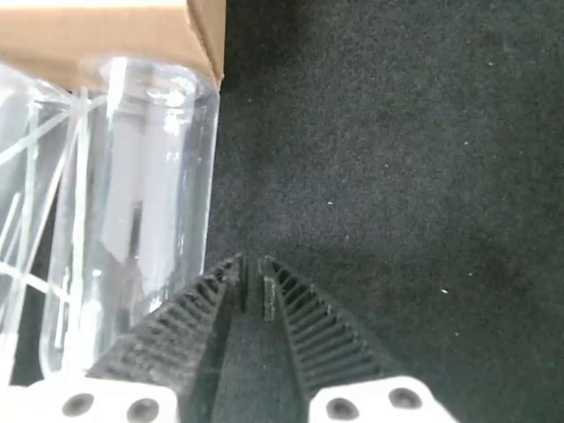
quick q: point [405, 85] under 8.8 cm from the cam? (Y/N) N
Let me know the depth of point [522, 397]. Point [522, 397] sits about 13.2 cm away.
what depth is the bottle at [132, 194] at 12.4 cm from the camera.
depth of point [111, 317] I'd say 12.1 cm.
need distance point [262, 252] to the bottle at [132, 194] roughly 4.6 cm
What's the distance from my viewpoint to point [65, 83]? Close to 13.6 cm.
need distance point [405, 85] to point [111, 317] approx 12.1 cm
